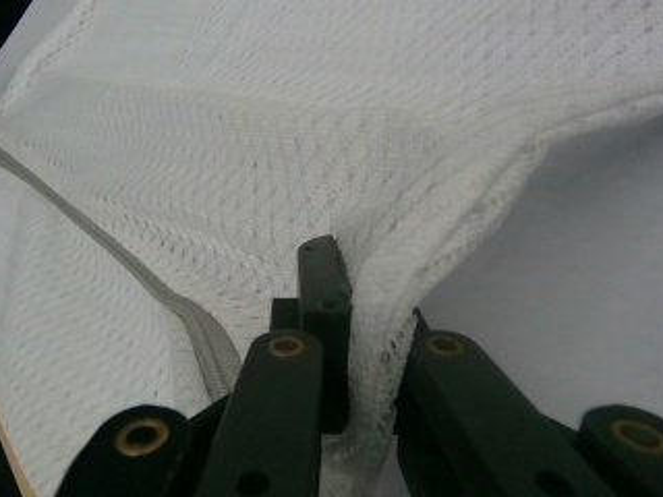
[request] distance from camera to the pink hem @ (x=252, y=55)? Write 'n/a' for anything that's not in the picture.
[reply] n/a
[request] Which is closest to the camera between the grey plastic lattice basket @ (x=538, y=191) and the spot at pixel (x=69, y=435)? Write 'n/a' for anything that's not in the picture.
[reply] n/a
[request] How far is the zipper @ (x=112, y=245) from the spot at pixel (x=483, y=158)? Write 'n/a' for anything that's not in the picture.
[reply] I get 172 mm.
